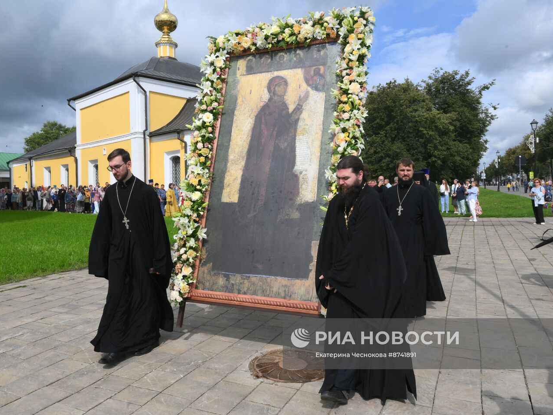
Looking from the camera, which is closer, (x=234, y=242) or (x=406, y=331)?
(x=406, y=331)

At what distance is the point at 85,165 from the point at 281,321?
117 ft

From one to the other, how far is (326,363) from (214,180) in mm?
2601

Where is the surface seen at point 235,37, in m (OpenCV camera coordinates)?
(-0.49, -2.07, 5.45)

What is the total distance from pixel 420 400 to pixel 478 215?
21176 millimetres

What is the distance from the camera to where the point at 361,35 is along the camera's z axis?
463cm

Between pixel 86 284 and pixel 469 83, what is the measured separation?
46.4m

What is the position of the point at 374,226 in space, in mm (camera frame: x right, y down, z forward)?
(767, 149, 3505)

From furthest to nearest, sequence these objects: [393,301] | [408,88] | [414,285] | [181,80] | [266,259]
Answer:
1. [408,88]
2. [181,80]
3. [414,285]
4. [266,259]
5. [393,301]

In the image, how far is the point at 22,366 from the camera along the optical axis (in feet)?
14.5

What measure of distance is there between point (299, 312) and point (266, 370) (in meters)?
0.63

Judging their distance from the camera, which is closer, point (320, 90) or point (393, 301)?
point (393, 301)

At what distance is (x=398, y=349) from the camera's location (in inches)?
141

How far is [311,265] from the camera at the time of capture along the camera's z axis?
4.61m

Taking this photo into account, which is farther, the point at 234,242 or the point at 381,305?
the point at 234,242

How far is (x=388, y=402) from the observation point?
3.59 meters

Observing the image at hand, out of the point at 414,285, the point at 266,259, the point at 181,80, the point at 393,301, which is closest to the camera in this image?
the point at 393,301

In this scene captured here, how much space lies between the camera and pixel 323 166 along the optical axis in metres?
4.77

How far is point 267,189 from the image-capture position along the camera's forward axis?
5.00 m

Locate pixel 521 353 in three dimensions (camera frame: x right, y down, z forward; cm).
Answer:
(249, 149, 452)

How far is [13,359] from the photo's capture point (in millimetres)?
4633

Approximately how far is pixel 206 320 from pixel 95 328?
1.38 metres

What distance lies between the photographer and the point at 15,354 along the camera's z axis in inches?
188
